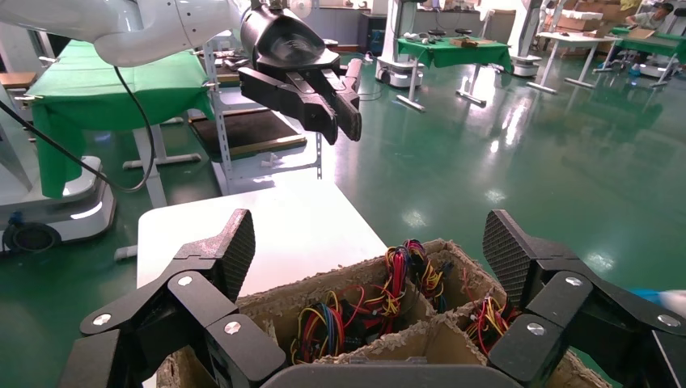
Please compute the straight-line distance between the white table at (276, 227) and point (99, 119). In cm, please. 81.2 centimeters.
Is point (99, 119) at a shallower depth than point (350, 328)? No.
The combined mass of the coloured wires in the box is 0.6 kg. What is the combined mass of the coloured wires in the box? It is 0.6 kg.
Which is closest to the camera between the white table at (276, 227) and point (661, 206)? The white table at (276, 227).
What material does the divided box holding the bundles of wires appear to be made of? The box appears to be made of cardboard.
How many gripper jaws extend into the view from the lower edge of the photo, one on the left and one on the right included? Two
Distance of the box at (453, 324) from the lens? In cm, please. 42.3 centimeters.
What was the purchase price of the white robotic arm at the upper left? The price of the robotic arm cannot be determined from the photo.
